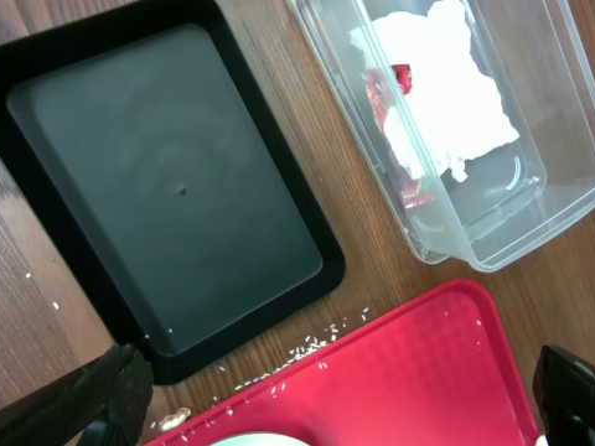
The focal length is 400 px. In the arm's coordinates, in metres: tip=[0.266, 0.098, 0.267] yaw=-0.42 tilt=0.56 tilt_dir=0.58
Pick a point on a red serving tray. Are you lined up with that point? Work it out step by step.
Red serving tray: pixel (418, 384)
Spot straight below the gripper: (240, 262)
Offset right in the image ≈ 0.180 m
Offset up in the image ≈ -0.132 m
Image right, in the arm's axes = (cos(yaw), sin(yaw)) = (cos(-0.42), sin(-0.42)) = (0.913, -0.408)
Image up, in the arm's axes = (-sin(yaw), cos(yaw)) = (0.408, 0.913)
Move = offset right × image right + offset up × image up = 0.180 × (0.913, -0.408) + (-0.132) × (0.408, 0.913) = (0.110, -0.194) m
New position = tip + move = (0.266, 0.098) + (0.110, -0.194) = (0.376, -0.096) m
Length of the move = √(0.110² + (-0.194)²) = 0.223 m
Lined up (within 0.02 m)? 0.223 ≥ 0.02, so no
